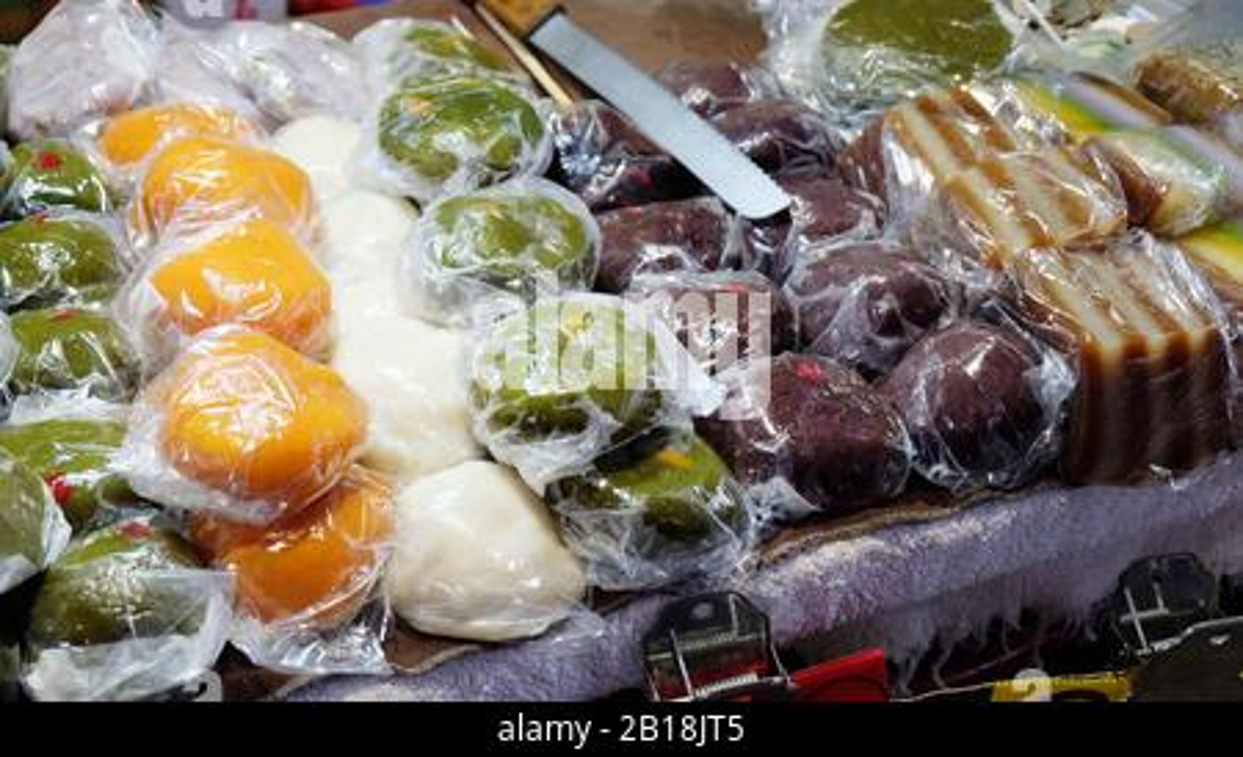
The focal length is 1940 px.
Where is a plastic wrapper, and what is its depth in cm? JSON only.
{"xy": [241, 429], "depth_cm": 65.2}
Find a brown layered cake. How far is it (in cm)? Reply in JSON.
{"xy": [1133, 357], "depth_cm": 76.0}
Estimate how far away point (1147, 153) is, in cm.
84.9
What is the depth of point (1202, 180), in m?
0.840
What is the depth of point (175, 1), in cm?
96.1
